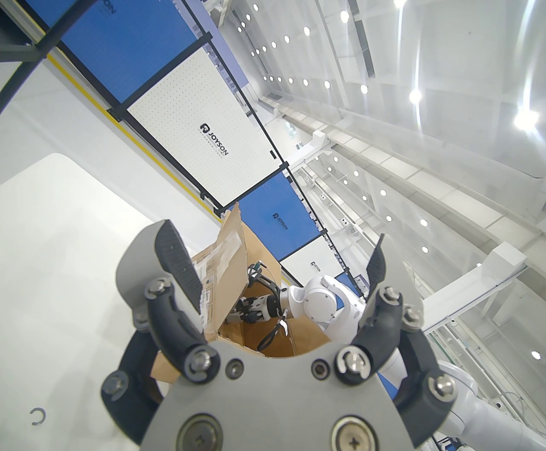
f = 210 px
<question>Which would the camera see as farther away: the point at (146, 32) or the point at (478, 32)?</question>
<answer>The point at (478, 32)</answer>
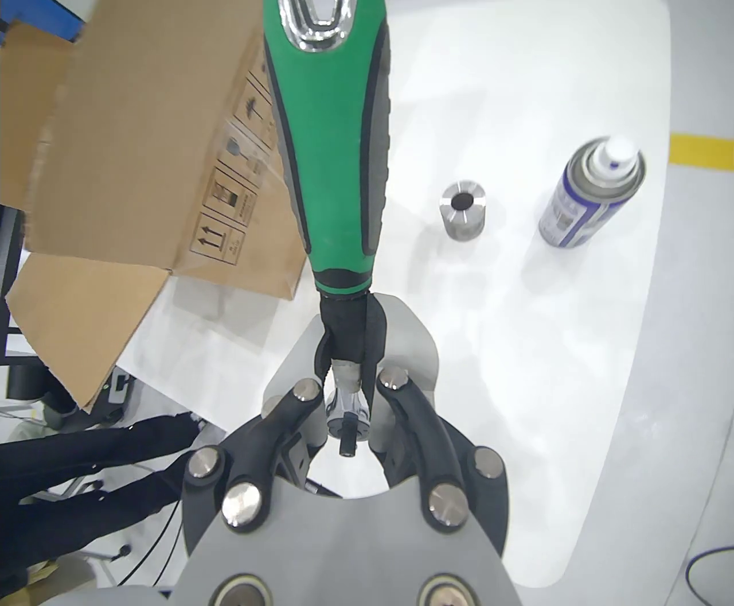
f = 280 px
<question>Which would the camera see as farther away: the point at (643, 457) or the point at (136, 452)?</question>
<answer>The point at (136, 452)</answer>
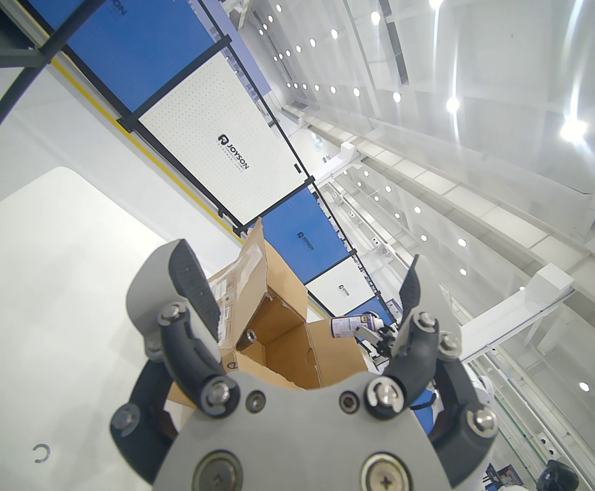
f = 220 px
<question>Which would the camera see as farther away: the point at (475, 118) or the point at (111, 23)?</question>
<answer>The point at (475, 118)</answer>
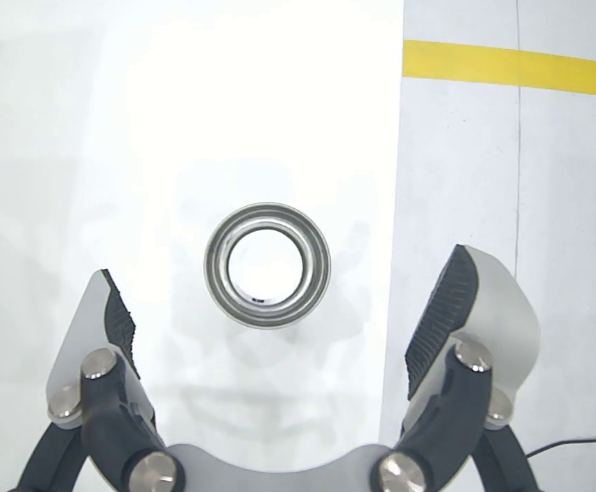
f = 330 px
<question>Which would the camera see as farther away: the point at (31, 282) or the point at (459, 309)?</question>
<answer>The point at (31, 282)</answer>
